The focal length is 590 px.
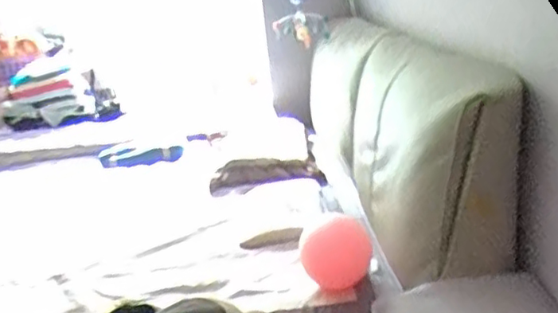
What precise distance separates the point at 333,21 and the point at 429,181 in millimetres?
1649

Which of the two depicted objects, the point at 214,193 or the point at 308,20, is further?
the point at 308,20

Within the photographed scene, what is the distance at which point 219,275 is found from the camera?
1.771m

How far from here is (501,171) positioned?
1.347m

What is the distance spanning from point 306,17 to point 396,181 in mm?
1427

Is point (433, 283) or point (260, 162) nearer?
point (433, 283)

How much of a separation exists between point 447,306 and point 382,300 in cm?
19.4

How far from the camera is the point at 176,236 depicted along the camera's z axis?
6.865 feet

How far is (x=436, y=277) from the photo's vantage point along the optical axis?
1426mm

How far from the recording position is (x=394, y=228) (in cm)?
158.3

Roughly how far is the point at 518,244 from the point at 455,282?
0.205 m

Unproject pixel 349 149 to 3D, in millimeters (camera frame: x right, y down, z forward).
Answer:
(271, -27, 2270)

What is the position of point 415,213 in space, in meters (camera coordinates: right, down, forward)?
(0.337, 0.139, 1.463)

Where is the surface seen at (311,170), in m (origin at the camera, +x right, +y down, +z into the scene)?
(0.131, 0.058, 2.384)

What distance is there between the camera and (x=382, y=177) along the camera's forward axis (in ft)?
5.729

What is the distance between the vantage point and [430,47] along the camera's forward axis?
1.717 meters

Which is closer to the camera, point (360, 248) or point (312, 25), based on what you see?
point (360, 248)

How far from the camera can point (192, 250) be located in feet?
6.411

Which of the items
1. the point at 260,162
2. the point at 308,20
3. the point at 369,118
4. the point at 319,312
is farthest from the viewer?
the point at 308,20

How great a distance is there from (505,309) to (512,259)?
246 mm

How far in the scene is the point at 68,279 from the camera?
1751 mm

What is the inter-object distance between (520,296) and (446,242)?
0.748 feet

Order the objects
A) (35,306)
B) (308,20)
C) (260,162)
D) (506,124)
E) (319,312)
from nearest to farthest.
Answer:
1. (506,124)
2. (319,312)
3. (35,306)
4. (260,162)
5. (308,20)
